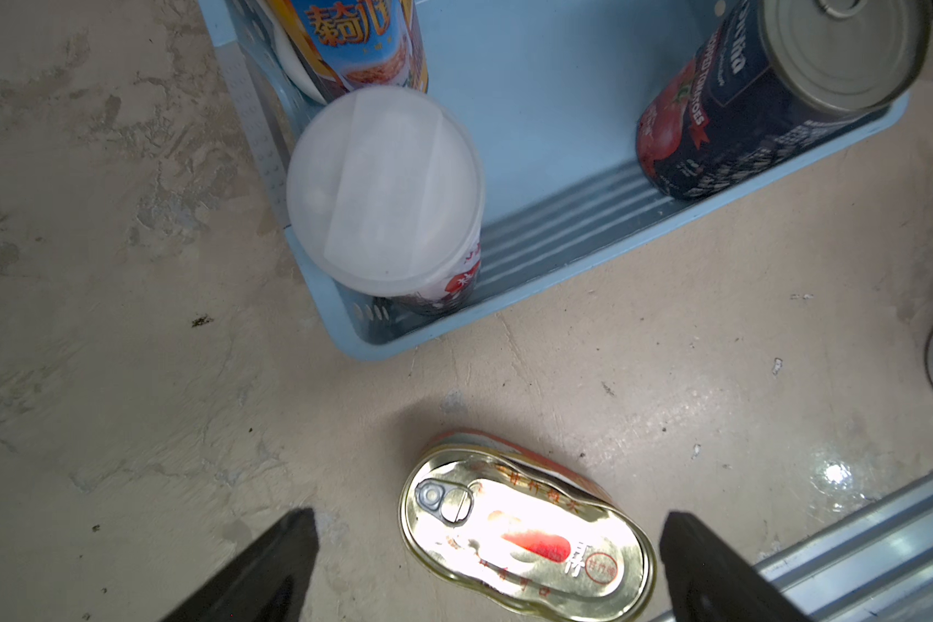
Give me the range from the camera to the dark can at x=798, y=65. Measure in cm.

14.3 cm

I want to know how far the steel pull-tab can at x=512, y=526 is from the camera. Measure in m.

0.199 m

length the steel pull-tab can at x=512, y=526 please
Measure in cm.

14.6 cm

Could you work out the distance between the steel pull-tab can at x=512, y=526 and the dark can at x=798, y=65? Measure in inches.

9.1 in

